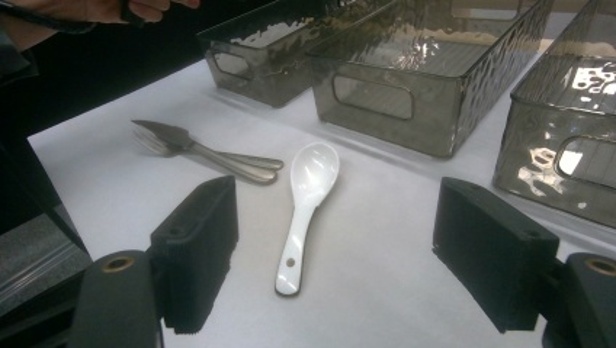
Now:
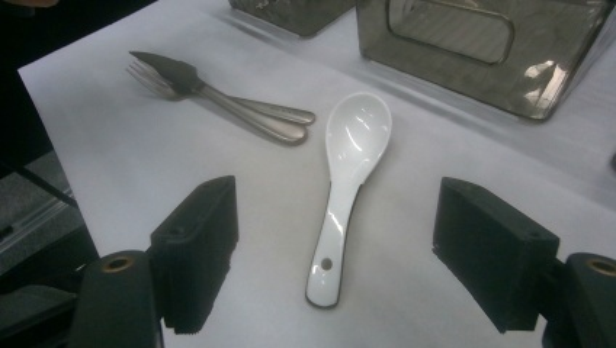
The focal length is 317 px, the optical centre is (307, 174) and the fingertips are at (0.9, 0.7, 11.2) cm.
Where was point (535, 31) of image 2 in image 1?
[426, 97]
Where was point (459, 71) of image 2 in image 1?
[389, 127]
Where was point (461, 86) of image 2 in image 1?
[391, 137]
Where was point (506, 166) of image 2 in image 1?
[424, 190]
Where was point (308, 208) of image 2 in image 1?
[277, 228]
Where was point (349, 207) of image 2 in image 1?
[308, 223]
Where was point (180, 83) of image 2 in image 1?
[174, 143]
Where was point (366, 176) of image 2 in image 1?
[321, 200]
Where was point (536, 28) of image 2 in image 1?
[427, 95]
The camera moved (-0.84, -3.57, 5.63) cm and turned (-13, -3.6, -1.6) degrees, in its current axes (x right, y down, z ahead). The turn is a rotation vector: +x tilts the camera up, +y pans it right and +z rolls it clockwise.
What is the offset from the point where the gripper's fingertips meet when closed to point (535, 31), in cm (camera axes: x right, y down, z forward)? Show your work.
Match in image 1: (426, 97)
Lens distortion: small
Without the rotation = (426, 97) rotated by (13, 3.6, 1.6) degrees = (465, 16)
Parallax in x = 465 − 535 = -70 px
Pixels from centre = 465 − 307 = 158 px
Depth = (focal length × move right − pixels from centre × move ahead) ÷ parallax = (317 × (-0.84) − 158 × 5.63) ÷ (-70) = (-266.28 − 889.54) ÷ (-70) = -1155.82 ÷ (-70) = 16.5 cm
Right of the camera ≈ 12.0 cm
Down from the camera ≈ -7.6 cm
From the fingertips = (right, down, depth) − fingertips = (12.0, -7.6, 16.5) − (0.9, 0.7, 11.2) = (11.1, -8.3, 5.3) cm
If I closed now, would that point be between the fingertips? no
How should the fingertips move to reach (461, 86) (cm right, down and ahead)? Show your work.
Match in image 1: (391, 137)
Lens distortion: small
Without the rotation = (391, 137) rotated by (13, 3.6, 1.6) degrees = (420, 62)
Parallax in x = 420 − 461 = -41 px
Pixels from centre = 420 − 307 = 113 px
Depth = (focal length × move right − pixels from centre × move ahead) ÷ parallax = (317 × (-0.84) − 113 × 5.63) ÷ (-41) = (-266.28 − 636.19) ÷ (-41) = -902.47 ÷ (-41) = 22.0 cm
Right of the camera = (x − centre x) × depth ÷ focal length = (461 − 307) × 22.0 ÷ 317 = 10.7 cm
Down from the camera = (y − centre y) × depth ÷ focal length = (86 − 174) × 22.0 ÷ 317 = -6.1 cm
From the fingertips = (right, down, depth) − fingertips = (10.7, -6.1, 22.0) − (0.9, 0.7, 11.2) = (9.8, -6.8, 10.8) cm
If I closed now, would that point be between the fingertips? no
